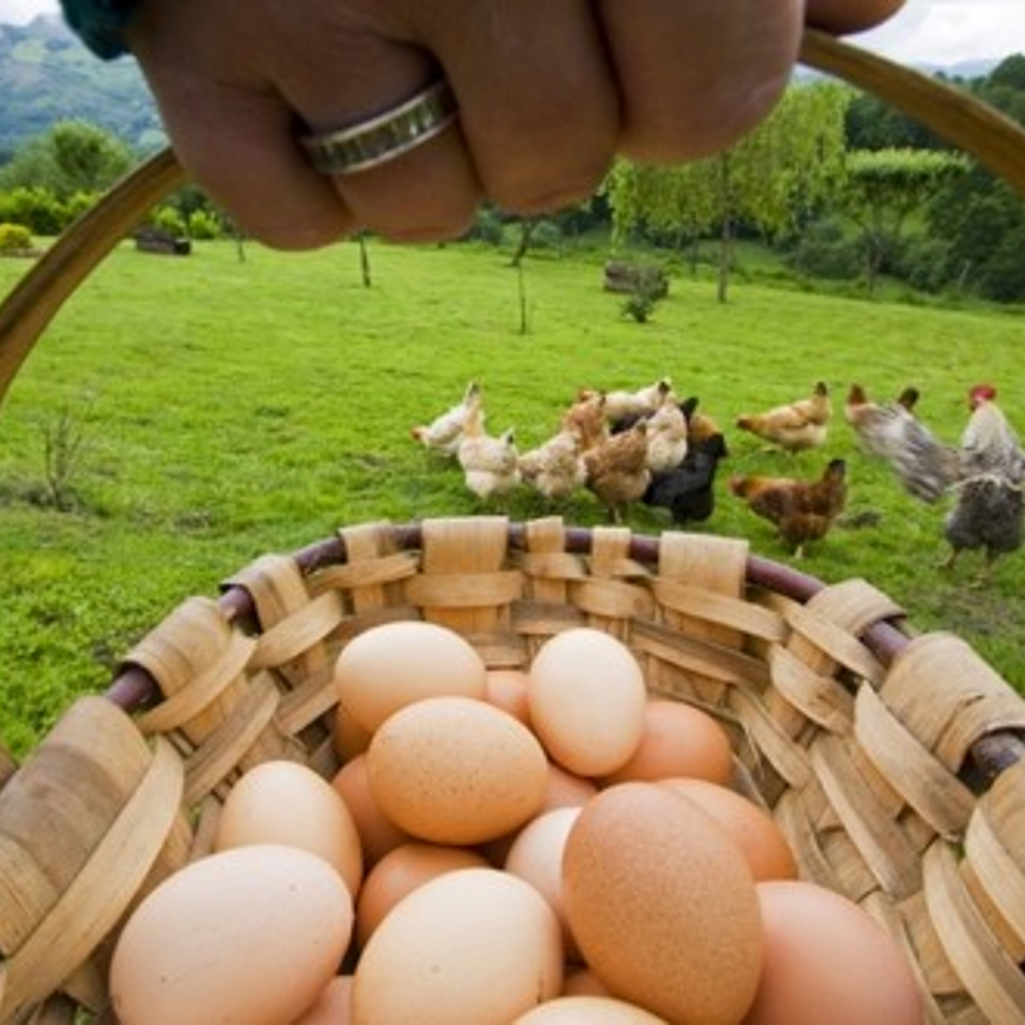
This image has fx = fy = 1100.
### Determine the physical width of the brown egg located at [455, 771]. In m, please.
I'd put it at 0.040 m.

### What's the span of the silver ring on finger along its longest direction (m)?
I'd guess 0.022 m.

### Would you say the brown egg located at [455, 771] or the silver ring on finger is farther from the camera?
My answer is the brown egg.

